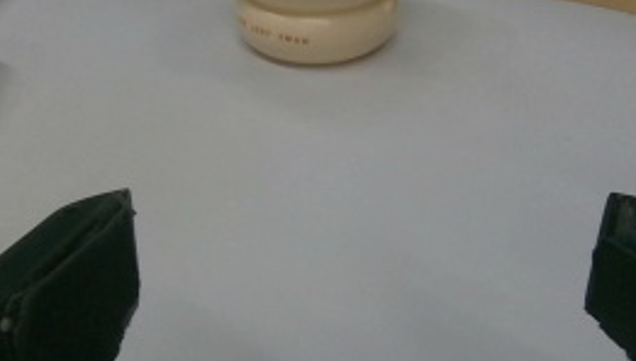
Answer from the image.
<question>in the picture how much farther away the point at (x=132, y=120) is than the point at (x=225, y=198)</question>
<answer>Around 0.048 m.</answer>
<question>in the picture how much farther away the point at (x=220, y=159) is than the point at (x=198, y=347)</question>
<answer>Around 0.075 m.</answer>
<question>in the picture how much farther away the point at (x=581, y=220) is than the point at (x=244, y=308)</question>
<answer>Around 0.031 m.</answer>
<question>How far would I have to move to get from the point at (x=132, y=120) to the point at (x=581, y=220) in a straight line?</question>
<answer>Around 0.218 m.</answer>
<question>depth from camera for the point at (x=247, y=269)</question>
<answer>Around 0.199 m.</answer>
